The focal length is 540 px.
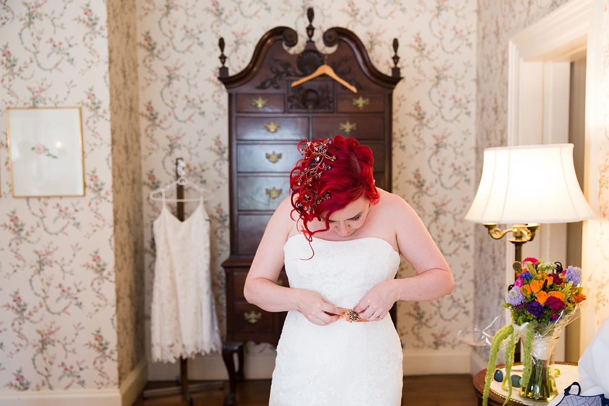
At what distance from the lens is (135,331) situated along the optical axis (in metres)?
3.78

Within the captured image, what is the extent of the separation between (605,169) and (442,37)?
210 cm

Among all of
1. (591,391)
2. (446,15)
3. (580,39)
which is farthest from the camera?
(446,15)

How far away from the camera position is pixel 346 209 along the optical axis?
162 cm

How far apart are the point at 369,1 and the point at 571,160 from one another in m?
2.30

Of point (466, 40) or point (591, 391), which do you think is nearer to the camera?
point (591, 391)

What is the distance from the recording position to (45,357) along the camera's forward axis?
332 centimetres

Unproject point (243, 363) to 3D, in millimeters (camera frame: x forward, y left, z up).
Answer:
(3973, 448, -1184)

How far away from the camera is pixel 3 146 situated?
3.26m

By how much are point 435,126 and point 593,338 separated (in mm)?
2696

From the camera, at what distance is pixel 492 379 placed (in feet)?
6.56

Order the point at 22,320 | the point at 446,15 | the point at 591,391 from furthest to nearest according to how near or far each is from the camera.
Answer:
the point at 446,15 → the point at 22,320 → the point at 591,391

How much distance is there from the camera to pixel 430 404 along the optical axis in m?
3.49

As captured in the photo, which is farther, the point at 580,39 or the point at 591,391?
the point at 580,39

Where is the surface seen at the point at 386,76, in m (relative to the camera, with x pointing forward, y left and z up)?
(3.43, -0.53, 0.81)

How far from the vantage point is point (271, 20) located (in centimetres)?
384

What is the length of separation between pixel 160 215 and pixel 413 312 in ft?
6.49

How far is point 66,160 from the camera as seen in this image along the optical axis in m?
3.25

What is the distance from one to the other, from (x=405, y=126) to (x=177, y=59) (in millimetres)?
1721

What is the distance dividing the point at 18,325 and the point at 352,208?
8.63ft

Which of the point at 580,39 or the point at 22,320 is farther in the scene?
the point at 22,320

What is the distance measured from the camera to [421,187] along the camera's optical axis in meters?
3.98

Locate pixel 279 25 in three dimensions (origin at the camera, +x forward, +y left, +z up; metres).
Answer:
(3.86, 0.18, 1.27)
